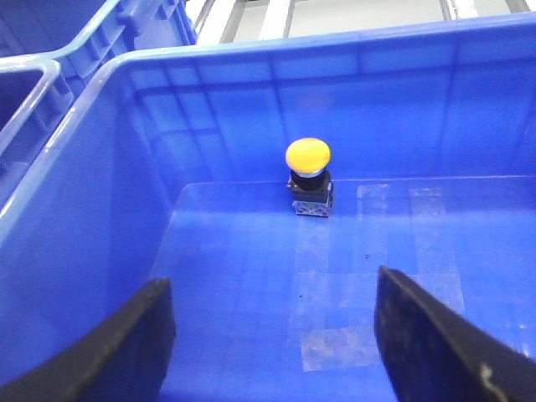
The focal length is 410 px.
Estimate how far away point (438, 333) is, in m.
0.080
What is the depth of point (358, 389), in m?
0.306
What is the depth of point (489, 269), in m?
0.342
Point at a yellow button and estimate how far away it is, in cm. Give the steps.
Pixel: (307, 155)
Opposite edges: (286, 156), (330, 156)
Size in the image = 330 − 286 = 44 px
Real size ≈ 3.8 cm
Distance from the camera = focal length × real size / size in the image = 410 × 3.8 / 44 = 35.4 cm
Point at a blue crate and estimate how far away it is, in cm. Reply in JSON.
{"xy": [159, 180], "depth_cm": 42.1}
